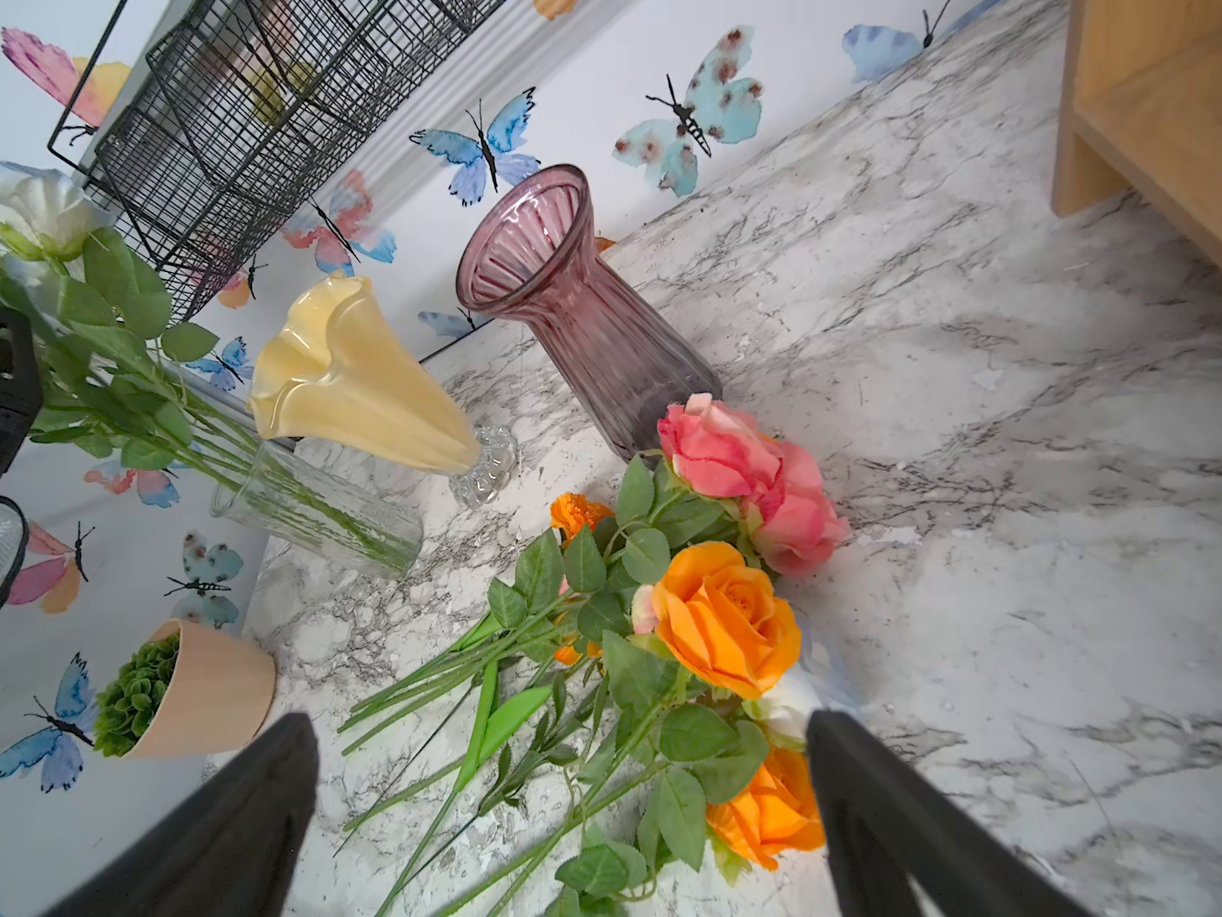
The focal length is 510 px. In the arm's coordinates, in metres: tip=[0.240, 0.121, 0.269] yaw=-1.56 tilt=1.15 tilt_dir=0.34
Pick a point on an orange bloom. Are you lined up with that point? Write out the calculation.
Orange bloom: at (568, 504)
Spot straight below the gripper: (837, 795)
Error right in the picture ≈ -0.138 m
Error up in the picture ≈ 0.186 m
Picture right, in the arm's axes = (cos(yaw), sin(yaw)) = (cos(-1.56), sin(-1.56)) = (0.011, -1.000)
Picture up, in the arm's axes = (-sin(yaw), cos(yaw)) = (1.000, 0.011)
Move = error right · picture right + error up · picture up = -0.138 · (0.011, -1.000) + 0.186 · (1.000, 0.011) = (0.184, 0.140) m
Goal = tip + move = (0.240, 0.121) + (0.184, 0.140) = (0.424, 0.261) m
Distance to move = √(0.184² + 0.140²) = 0.231 m
Lined up (within 0.02 m)? 0.231 ≥ 0.02, so no
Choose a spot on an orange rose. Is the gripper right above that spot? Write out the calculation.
Orange rose: at (731, 632)
Spot straight below the gripper: (837, 795)
Error right in the picture ≈ -0.012 m
Error up in the picture ≈ 0.061 m
Picture right, in the arm's axes = (cos(yaw), sin(yaw)) = (cos(-1.56), sin(-1.56)) = (0.011, -1.000)
Picture up, in the arm's axes = (-sin(yaw), cos(yaw)) = (1.000, 0.011)
Move = error right · picture right + error up · picture up = -0.012 · (0.011, -1.000) + 0.061 · (1.000, 0.011) = (0.061, 0.013) m
Goal = tip + move = (0.240, 0.121) + (0.061, 0.013) = (0.301, 0.134) m
Distance to move = √(0.061² + 0.013²) = 0.062 m
Lined up (within 0.02 m)? 0.062 ≥ 0.02, so no
